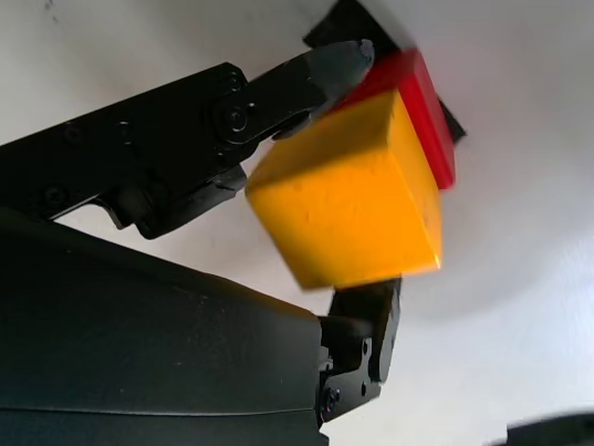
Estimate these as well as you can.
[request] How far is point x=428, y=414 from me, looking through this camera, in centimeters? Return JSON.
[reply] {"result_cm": 33.0}
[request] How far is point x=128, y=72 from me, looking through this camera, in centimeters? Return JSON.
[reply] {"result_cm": 23.2}
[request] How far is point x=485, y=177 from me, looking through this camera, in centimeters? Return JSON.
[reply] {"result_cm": 21.5}
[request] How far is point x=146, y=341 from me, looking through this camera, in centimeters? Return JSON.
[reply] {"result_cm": 6.2}
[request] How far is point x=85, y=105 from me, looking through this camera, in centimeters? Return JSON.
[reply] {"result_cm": 25.1}
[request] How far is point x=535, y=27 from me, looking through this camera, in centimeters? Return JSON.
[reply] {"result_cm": 17.3}
